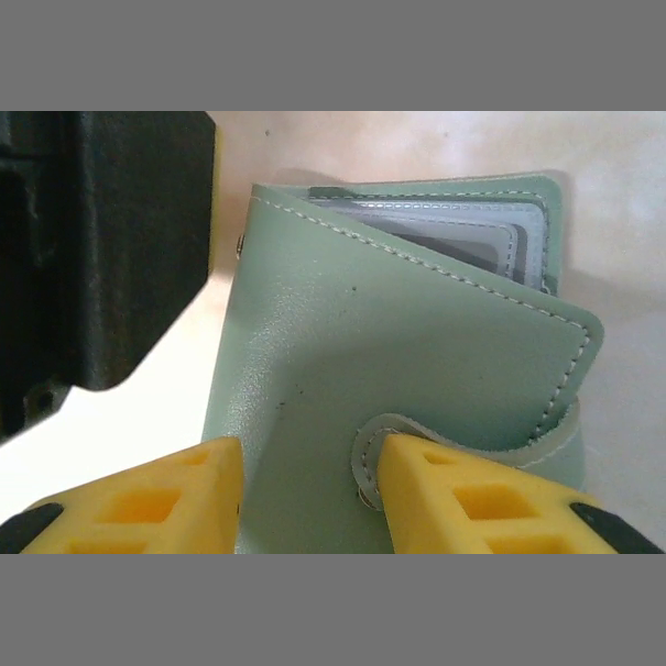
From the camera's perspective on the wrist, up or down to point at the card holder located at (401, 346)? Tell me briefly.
Up, toward the card holder located at (401, 346).

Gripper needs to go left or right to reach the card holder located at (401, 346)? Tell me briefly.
Pretty sure it's right.

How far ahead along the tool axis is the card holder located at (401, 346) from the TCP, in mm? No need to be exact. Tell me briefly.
9 millimeters.

